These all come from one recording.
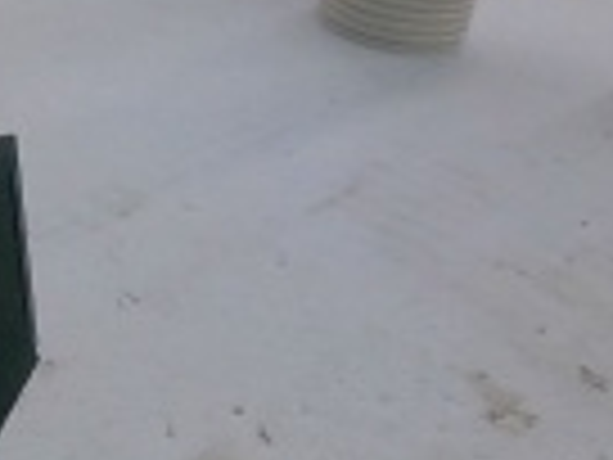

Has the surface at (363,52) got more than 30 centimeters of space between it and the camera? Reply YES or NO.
YES
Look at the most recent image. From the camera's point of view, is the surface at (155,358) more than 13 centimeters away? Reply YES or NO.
YES
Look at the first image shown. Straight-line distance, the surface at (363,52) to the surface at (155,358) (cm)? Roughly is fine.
23
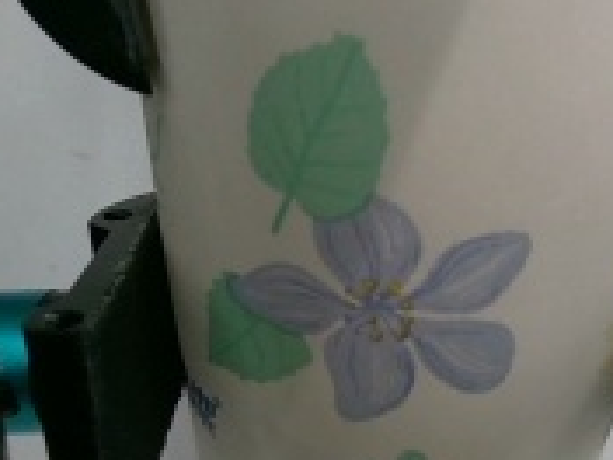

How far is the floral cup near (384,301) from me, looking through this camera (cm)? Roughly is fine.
7
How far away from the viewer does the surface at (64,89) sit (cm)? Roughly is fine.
18
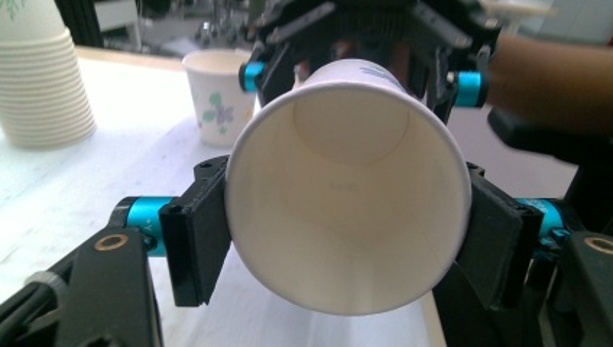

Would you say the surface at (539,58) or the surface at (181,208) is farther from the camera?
surface at (539,58)
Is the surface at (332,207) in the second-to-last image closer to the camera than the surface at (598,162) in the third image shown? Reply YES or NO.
YES
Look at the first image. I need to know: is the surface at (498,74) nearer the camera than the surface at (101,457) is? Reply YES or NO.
NO
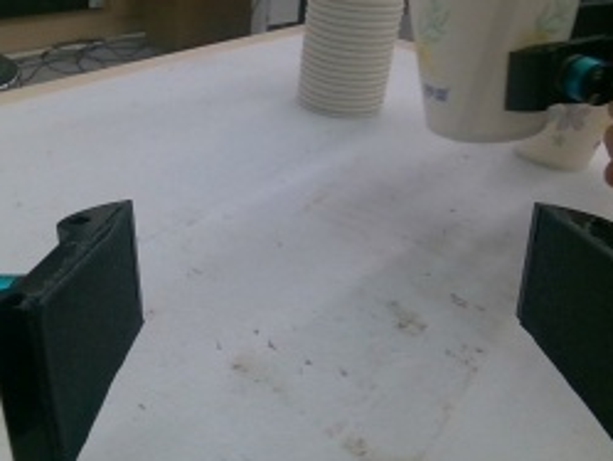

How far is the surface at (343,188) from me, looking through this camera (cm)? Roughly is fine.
32
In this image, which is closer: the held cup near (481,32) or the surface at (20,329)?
surface at (20,329)
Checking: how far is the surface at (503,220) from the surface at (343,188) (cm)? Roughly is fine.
9
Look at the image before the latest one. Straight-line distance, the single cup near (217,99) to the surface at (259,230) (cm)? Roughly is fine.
21
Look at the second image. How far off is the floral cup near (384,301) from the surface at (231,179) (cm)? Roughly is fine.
2
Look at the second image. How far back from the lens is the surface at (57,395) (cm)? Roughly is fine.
8
